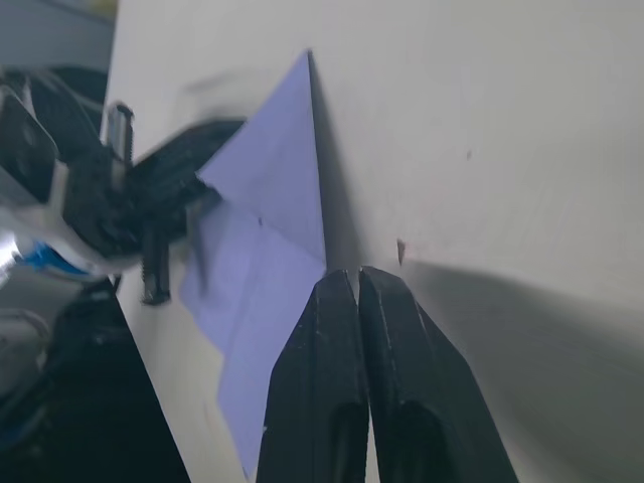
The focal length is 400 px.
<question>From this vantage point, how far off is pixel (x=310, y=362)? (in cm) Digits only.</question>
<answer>6.4</answer>
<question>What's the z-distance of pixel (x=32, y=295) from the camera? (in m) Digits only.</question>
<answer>0.265</answer>
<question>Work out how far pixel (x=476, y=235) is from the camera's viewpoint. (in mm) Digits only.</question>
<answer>93</answer>
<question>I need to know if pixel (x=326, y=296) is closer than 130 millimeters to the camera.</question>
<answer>Yes.</answer>
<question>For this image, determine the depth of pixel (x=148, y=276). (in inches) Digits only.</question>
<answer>7.9</answer>
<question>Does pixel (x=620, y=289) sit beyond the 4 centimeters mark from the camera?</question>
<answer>Yes.</answer>
